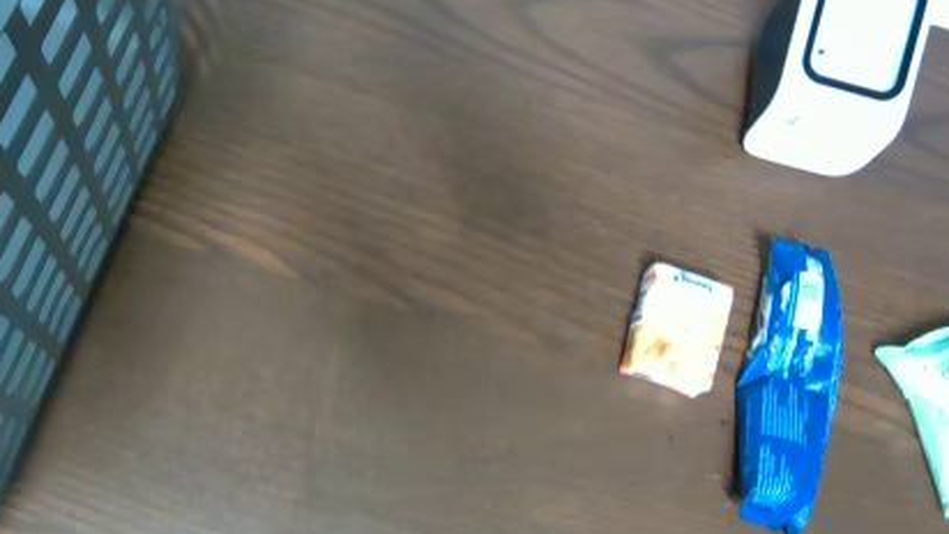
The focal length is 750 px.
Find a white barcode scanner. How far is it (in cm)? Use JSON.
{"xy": [841, 37], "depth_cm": 48.2}
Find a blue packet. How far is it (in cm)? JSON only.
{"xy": [795, 353], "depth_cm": 47.3}
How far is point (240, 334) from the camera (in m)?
0.466
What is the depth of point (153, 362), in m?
0.456
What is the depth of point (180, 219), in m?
0.482
